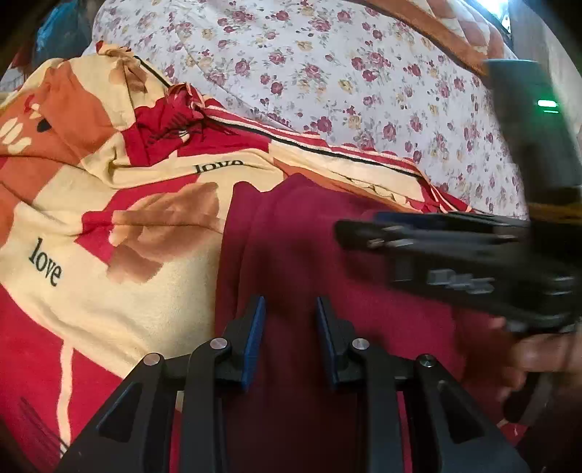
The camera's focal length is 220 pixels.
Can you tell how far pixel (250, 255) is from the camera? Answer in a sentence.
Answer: Pixel (250, 255) appears at a camera distance of 13.5 centimeters.
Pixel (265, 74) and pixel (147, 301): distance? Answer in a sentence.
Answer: From pixel (265, 74) to pixel (147, 301) it is 33.8 centimeters.
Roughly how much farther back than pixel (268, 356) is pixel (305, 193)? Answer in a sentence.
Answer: How much farther pixel (305, 193) is than pixel (268, 356) from the camera: 7.3 centimeters.
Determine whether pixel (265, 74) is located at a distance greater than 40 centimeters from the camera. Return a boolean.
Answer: False
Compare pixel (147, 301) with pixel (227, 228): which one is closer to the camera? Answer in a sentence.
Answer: Looking at pixel (147, 301) and pixel (227, 228), what sits nearer the lens is pixel (147, 301).
